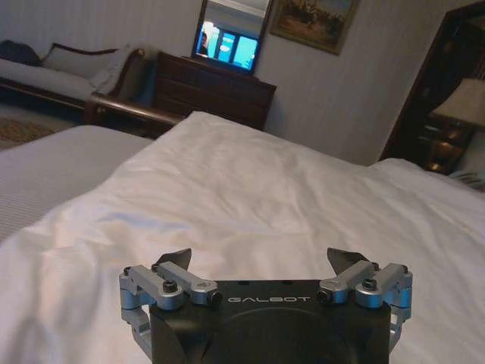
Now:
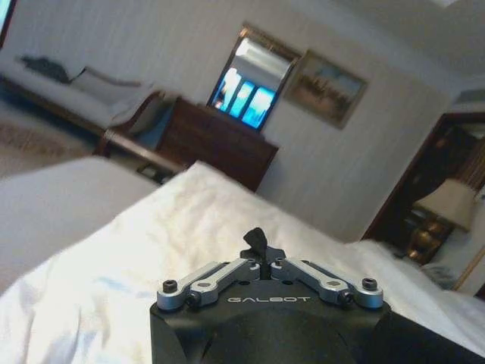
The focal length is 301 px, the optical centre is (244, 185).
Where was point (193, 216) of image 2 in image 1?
[204, 153]
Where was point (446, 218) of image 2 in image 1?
[468, 121]
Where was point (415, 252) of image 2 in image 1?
[437, 165]
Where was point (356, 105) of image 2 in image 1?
[350, 23]
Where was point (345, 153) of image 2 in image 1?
[346, 80]
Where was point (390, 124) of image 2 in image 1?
[390, 38]
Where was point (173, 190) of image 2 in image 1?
[177, 135]
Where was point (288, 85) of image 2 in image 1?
[273, 16]
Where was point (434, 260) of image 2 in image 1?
[458, 169]
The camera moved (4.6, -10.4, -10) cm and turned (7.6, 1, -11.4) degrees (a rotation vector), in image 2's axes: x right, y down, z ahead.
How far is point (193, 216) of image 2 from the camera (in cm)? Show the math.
Match in image 1: (204, 153)
Lens distortion: small
With the camera's turn undone = (204, 153) rotated by (-7.6, -1, 11.4) degrees = (202, 185)
Shift in y = 185 − 216 = -31 px
Pixels from centre = 185 − 185 = 0 px
Depth = (focal length × move down − pixels from centre × move ahead) / shift = (301 × (-10.4) − 0 × (-10)) / (-31) = (-3130.4 − 0) / (-31) = -3130.4 / (-31) = 101.0 cm
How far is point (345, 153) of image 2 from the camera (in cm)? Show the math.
Match in image 1: (346, 80)
Lens distortion: small
With the camera's turn undone = (346, 80) rotated by (-7.6, -1, 11.4) degrees = (351, 144)
Shift in y = 144 − 153 = -9 px, too small to triangulate
Depth by eye ≈ 361.5 cm
